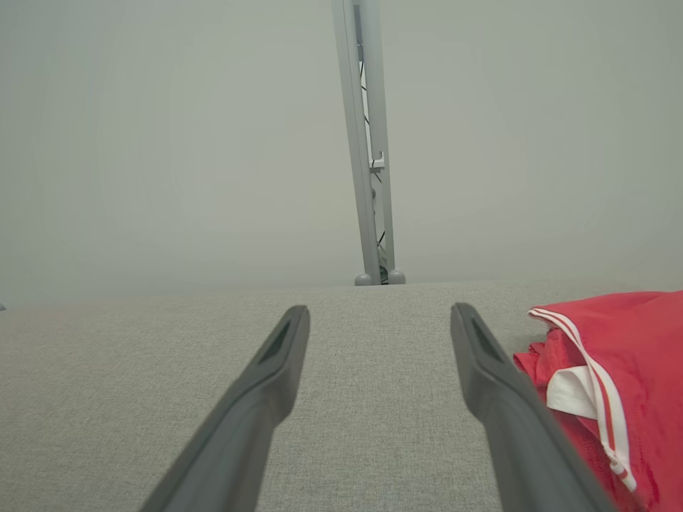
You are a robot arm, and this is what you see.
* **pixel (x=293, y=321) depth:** 102 millimeters
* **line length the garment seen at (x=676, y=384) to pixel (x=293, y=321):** 250 millimeters
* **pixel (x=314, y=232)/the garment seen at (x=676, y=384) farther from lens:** pixel (x=314, y=232)
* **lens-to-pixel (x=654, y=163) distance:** 608 millimeters
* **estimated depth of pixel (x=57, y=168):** 796 millimeters
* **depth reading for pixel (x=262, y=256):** 818 millimeters
